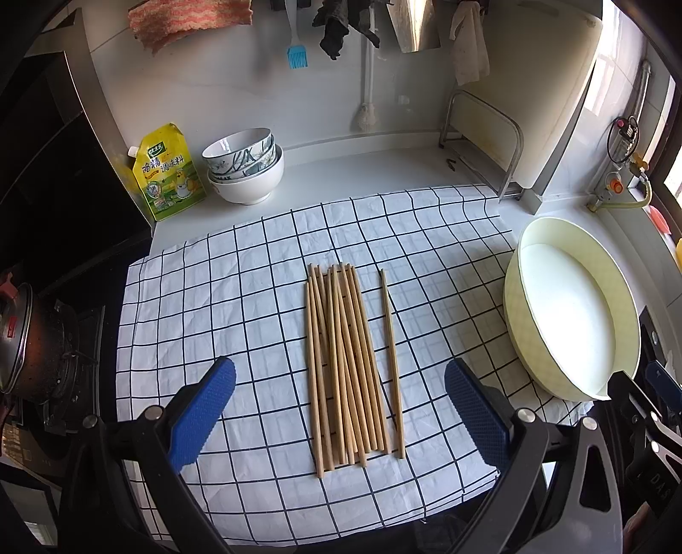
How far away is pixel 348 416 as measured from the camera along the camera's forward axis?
0.249m

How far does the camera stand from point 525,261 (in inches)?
12.72

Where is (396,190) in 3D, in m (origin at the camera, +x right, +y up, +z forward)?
(0.101, 0.173, 0.443)

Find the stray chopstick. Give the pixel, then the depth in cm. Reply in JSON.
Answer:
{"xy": [391, 362], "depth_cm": 28.5}

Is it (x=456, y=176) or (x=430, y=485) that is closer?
(x=430, y=485)

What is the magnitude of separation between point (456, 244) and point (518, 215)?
187 mm

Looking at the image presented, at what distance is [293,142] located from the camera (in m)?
0.457

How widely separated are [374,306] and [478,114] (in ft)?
1.395

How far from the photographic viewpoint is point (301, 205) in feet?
1.398

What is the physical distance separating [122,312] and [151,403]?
0.532ft

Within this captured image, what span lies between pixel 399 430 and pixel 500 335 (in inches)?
7.06

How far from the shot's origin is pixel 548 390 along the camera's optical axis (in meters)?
0.230

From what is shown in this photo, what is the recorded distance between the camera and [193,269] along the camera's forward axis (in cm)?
35.7

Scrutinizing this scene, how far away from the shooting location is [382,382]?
0.900 ft

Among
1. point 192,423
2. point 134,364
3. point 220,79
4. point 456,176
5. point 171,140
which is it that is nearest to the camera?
point 192,423

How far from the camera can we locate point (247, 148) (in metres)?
0.317

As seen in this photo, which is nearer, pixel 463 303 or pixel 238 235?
pixel 463 303

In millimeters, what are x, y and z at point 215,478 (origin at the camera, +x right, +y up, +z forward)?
(-139, -215, 210)
